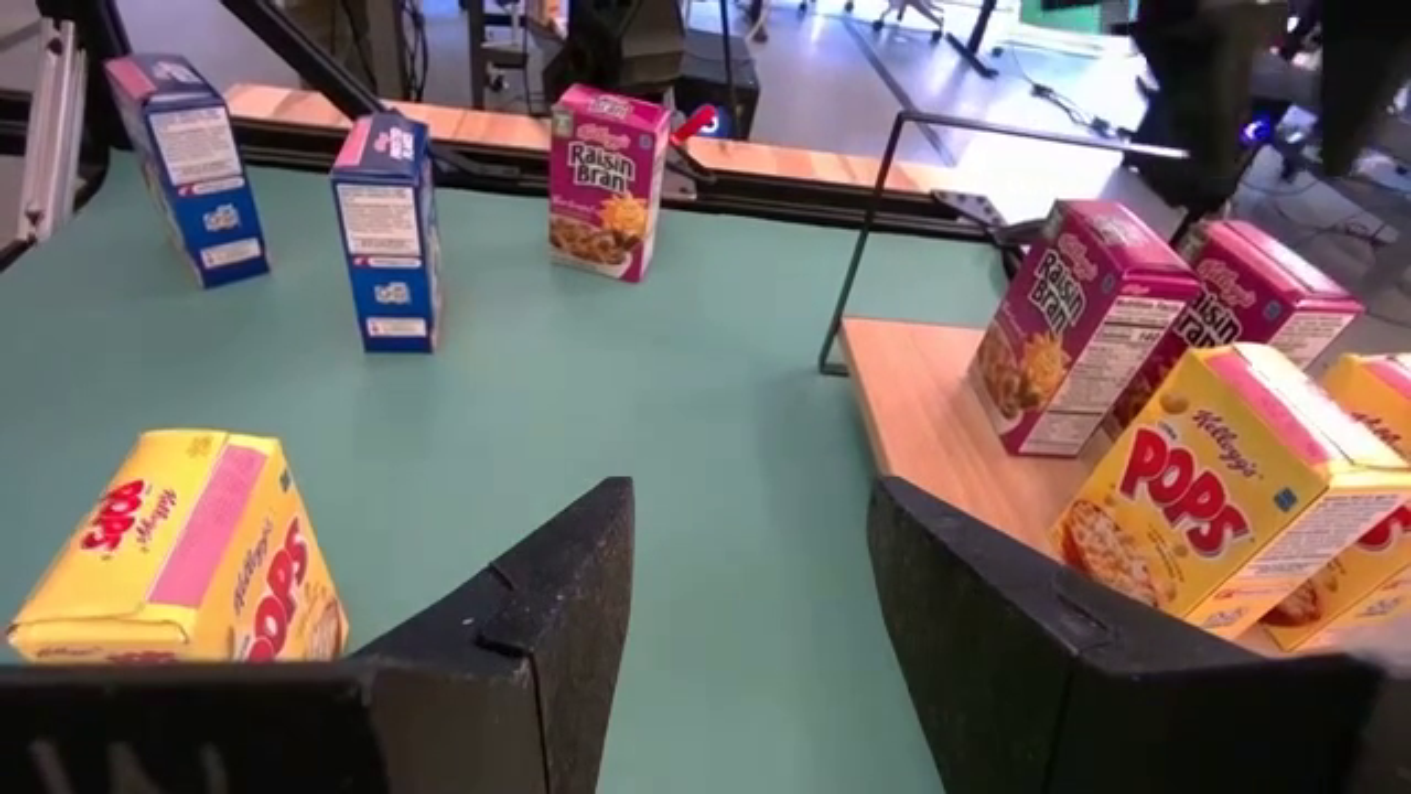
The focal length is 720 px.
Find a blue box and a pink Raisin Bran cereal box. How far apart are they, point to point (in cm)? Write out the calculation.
Blue box: at (168, 100), depth ≈ 40.0 cm
Pink Raisin Bran cereal box: at (1105, 285), depth ≈ 33.0 cm
Offset across the image ≈ 50.1 cm
Depth offset = 40.0 - 33.0 = 7.0 cm
Total distance = √(offset across the image² + depth offset²) = √(50.1² + 7.0²) = 50.6 cm
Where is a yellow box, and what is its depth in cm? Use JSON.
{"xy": [188, 576], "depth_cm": 19.0}
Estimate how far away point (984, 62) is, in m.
4.04
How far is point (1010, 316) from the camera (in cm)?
40.3
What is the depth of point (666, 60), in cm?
53.5
